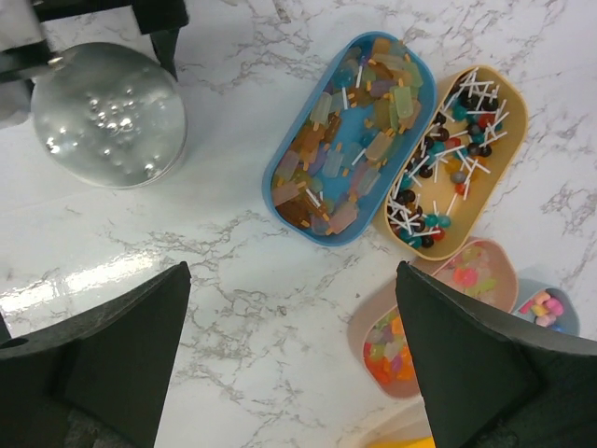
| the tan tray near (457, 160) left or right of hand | right |
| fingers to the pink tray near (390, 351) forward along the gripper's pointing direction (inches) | 3 |
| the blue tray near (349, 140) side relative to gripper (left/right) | right |
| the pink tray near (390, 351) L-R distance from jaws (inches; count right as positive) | 4 |
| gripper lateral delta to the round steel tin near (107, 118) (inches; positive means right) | -4 |
